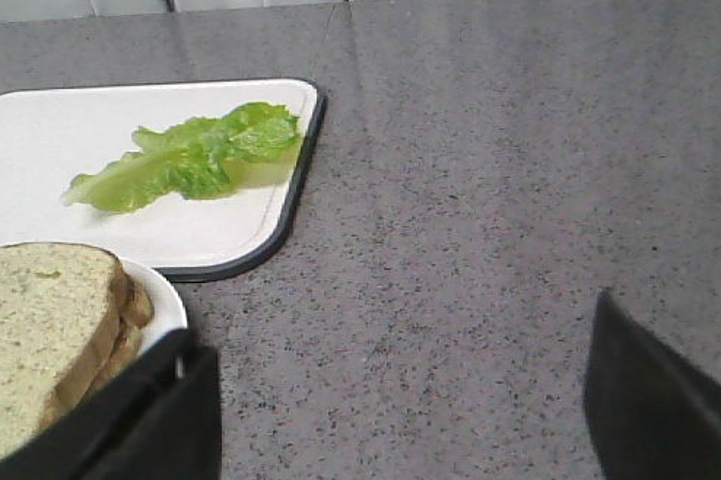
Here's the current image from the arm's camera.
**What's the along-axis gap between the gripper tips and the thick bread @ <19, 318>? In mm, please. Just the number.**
191

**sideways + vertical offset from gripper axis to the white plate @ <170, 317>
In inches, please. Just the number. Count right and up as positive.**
(-4.6, -5.2)

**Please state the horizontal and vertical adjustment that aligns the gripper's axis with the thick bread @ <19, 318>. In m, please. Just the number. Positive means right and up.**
(-0.172, -0.107)

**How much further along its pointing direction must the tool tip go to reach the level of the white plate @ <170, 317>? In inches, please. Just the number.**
9.1

